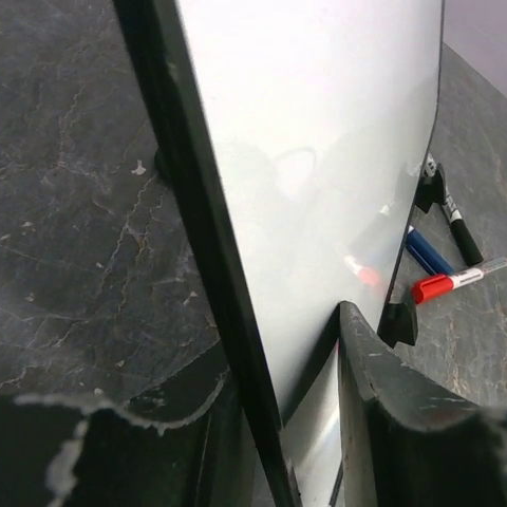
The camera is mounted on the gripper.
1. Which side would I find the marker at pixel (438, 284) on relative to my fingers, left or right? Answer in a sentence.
Aligning the TCP with the marker at pixel (438, 284) requires a shift to the right.
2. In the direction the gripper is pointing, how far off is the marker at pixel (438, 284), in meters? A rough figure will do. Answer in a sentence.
In the gripper's forward direction, the gap from the tips to the marker at pixel (438, 284) measures 0.10 m.
